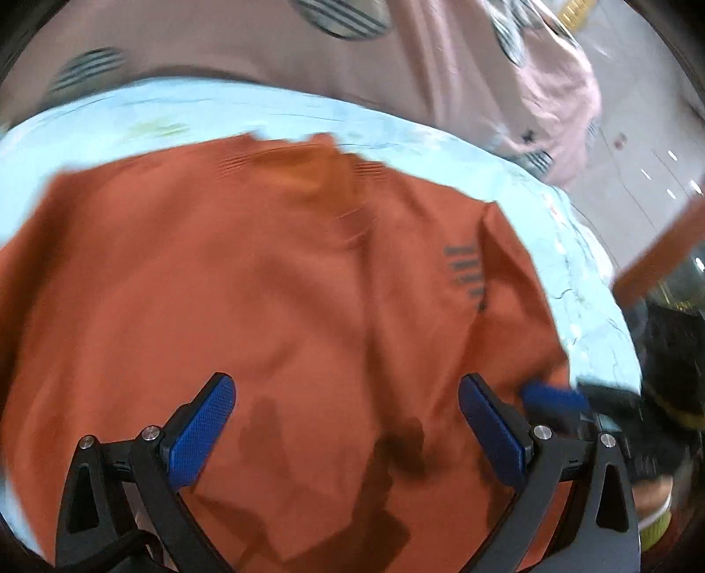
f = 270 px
For this image, is the camera closer to the point at (220, 490) or not, when compared with the point at (198, 99)?
=> Yes.
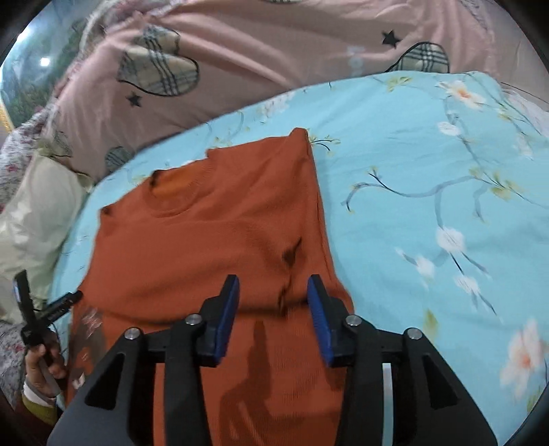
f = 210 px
For this image, is the camera closer to the point at (365, 106) or not, when compared with the point at (441, 223)?
=> No.
